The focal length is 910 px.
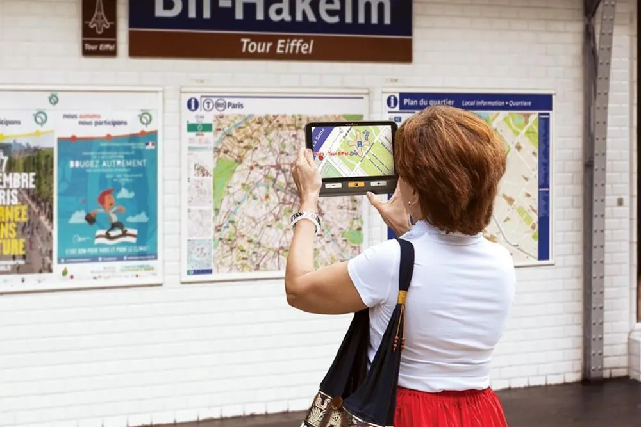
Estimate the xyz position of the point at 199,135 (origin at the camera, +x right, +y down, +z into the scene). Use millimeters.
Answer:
(-804, -520, 6039)

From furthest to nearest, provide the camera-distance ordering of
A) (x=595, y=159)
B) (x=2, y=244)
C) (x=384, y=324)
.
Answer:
(x=595, y=159) → (x=2, y=244) → (x=384, y=324)

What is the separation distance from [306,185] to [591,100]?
16.6 ft

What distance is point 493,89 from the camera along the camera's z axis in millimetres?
6773

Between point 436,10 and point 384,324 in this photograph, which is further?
point 436,10

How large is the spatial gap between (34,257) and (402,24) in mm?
2981

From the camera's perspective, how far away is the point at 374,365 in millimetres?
2262

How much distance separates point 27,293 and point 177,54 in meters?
1.82

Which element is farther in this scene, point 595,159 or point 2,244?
point 595,159

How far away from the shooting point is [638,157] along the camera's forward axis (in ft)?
23.6

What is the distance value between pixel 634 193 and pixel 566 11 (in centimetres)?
154

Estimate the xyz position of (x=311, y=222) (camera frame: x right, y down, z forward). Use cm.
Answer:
(-2, 2, 237)

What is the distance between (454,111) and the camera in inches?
89.1

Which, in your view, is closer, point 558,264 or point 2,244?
point 2,244

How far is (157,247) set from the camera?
600 cm

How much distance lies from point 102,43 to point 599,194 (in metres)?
3.85

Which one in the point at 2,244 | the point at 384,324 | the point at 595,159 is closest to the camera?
the point at 384,324

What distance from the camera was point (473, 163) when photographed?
2201 millimetres

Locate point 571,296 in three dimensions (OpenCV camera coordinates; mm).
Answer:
(1969, 654, 7121)

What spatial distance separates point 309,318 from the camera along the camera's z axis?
20.9 ft

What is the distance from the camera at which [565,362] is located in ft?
23.4

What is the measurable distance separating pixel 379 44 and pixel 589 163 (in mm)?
1940

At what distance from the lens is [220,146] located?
608 cm
